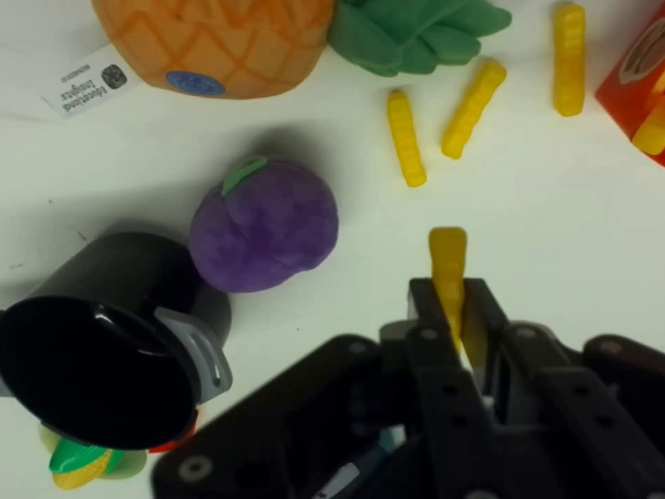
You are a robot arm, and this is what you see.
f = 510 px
Operator: Roughly how far is the yellow potato chip seen at (447,245) from the black pot seen at (188,283) in the actual scene? I need it in centimetres. Just the number.
Robot: 18.2
Operator: Distance of the toy pineapple seen at (217,41) from the lens? I need it in centimetres. Just the number.
Robot: 19.4
Operator: Give me the range from the camera to the purple toy eggplant seen at (264,224). I need it in centimetres. Just the number.
Robot: 25.6
Operator: Pixel (632,428) from the purple toy eggplant seen at (264,224), distance? I need it in centimetres. Just the number.
Robot: 19.6
Operator: what is distance of the black pot seen at (188,283) to the camera
I need it in centimetres. Just the number.
Robot: 30.3
